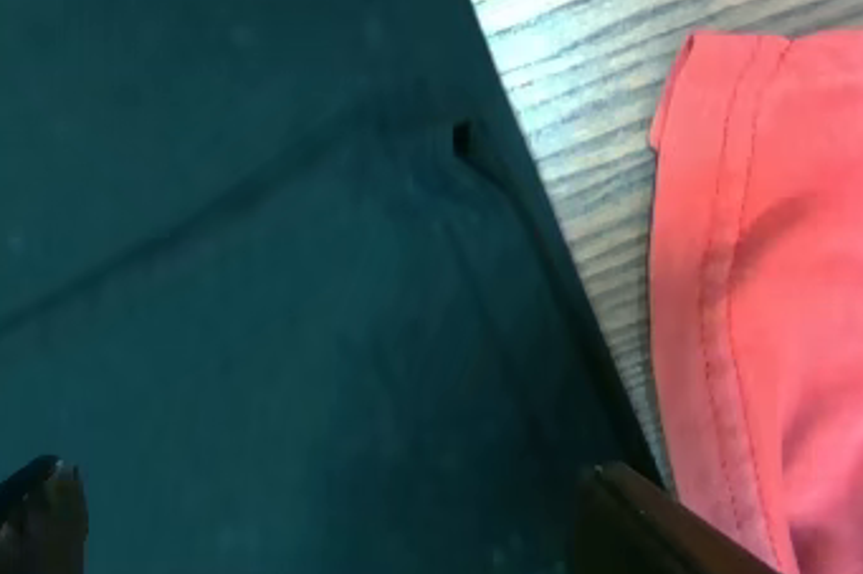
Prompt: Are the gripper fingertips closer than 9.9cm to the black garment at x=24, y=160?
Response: Nope

